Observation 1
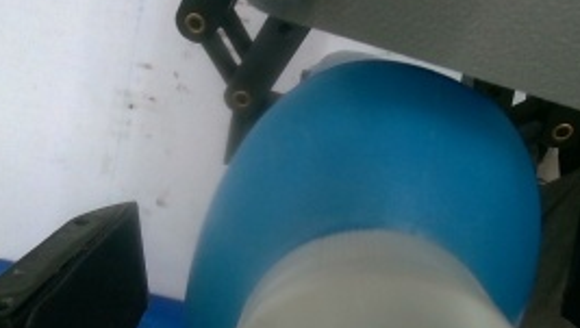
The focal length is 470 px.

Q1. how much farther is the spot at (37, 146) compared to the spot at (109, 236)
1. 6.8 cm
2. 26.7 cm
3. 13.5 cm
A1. 2

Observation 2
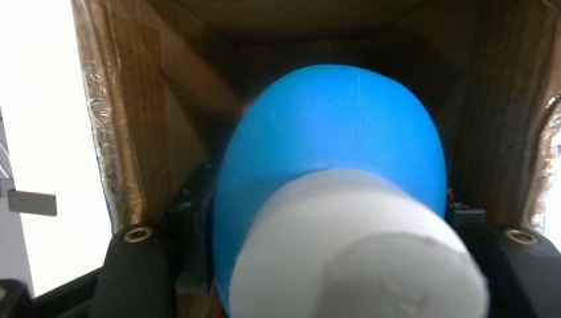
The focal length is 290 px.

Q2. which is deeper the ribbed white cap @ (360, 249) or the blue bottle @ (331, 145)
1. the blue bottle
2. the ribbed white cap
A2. 1

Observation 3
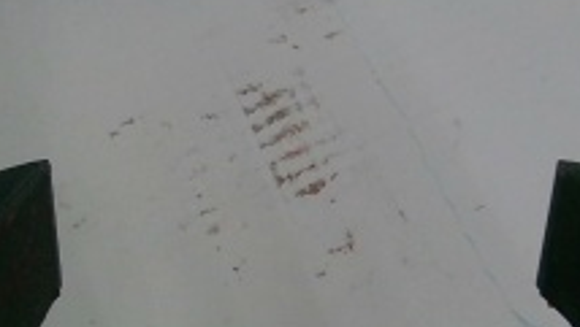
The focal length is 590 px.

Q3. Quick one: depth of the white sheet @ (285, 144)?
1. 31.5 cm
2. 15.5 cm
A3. 1

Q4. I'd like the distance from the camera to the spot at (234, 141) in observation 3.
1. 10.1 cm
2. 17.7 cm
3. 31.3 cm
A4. 3

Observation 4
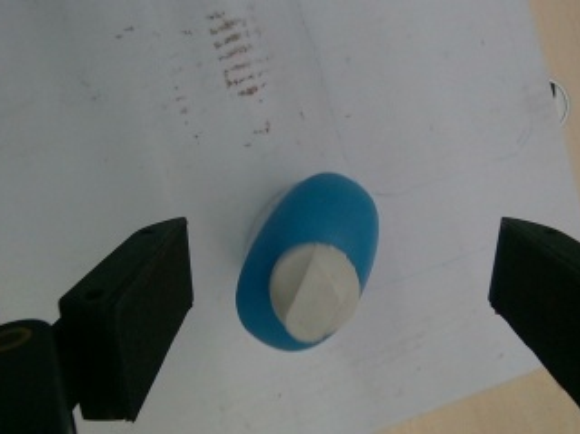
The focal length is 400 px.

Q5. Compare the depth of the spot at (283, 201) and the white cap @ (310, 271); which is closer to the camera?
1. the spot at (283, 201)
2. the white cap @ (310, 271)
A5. 2

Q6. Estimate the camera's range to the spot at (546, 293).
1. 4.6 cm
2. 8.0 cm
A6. 2

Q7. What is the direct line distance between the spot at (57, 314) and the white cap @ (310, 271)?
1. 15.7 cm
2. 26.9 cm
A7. 2

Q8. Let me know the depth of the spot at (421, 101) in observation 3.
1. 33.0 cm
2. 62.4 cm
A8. 1

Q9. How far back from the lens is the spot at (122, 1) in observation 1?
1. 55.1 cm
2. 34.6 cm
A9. 2

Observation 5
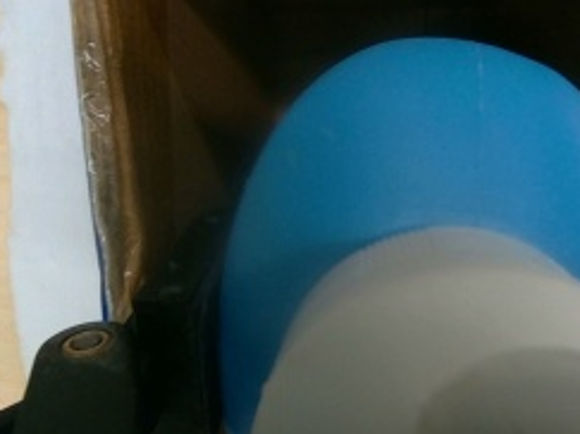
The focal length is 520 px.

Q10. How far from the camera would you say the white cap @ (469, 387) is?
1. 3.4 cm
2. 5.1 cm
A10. 2

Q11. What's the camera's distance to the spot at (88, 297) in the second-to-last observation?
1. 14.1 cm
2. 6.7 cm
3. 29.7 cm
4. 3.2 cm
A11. 2

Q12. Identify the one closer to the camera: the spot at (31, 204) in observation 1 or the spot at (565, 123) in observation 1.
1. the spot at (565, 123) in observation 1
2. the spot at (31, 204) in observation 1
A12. 1

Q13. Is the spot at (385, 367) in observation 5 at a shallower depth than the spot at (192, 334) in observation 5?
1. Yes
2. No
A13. 1

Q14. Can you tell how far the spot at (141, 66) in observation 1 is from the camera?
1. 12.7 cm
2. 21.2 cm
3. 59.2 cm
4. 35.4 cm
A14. 4

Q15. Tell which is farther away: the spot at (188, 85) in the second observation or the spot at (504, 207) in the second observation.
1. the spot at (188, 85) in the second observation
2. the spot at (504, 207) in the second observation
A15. 1

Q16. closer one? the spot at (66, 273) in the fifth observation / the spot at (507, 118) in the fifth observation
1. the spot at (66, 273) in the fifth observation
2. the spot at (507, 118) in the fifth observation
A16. 2

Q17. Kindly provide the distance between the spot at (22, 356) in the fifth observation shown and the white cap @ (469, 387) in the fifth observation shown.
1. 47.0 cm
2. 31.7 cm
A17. 2

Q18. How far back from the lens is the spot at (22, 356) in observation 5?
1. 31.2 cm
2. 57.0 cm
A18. 1

